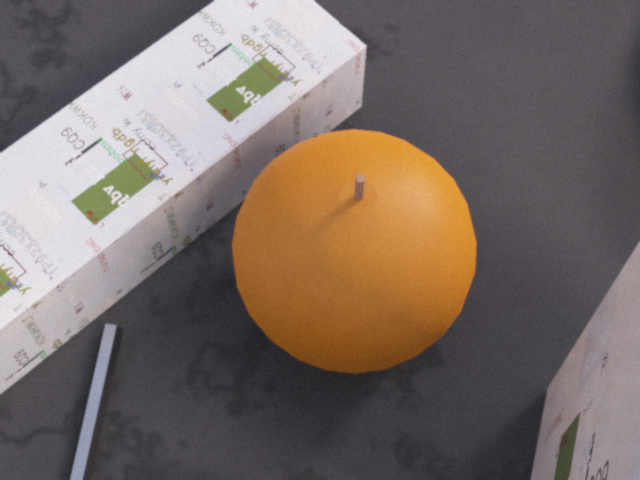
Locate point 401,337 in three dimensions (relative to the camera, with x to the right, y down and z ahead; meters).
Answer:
(0.022, 0.026, 0.289)

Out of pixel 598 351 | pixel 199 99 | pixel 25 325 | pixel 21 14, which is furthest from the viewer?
pixel 21 14

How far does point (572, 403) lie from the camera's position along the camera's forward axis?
27.3cm

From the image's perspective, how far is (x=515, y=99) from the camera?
376mm

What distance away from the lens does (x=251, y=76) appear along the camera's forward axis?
335 mm

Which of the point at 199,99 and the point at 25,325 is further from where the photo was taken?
the point at 199,99

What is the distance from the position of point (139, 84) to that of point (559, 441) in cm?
16.6

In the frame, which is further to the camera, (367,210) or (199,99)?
(199,99)

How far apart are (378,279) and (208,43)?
109 mm

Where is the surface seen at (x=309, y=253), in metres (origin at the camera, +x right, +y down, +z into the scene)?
(-0.003, 0.004, 0.280)

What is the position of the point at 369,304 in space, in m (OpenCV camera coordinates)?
(0.013, 0.017, 0.280)

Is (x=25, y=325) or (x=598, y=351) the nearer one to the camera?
(x=598, y=351)

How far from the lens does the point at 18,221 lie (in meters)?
0.31

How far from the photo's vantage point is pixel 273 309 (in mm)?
290

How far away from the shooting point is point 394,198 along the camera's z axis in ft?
0.93

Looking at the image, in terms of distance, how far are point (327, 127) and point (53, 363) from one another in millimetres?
120

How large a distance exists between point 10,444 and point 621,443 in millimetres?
190

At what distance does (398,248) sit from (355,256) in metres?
0.01

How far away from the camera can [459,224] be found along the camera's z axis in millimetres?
293

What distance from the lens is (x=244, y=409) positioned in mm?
324

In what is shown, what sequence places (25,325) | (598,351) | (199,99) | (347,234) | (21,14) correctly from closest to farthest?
(598,351)
(347,234)
(25,325)
(199,99)
(21,14)

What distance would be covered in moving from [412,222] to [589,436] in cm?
7.5

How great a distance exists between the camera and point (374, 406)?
1.067 ft
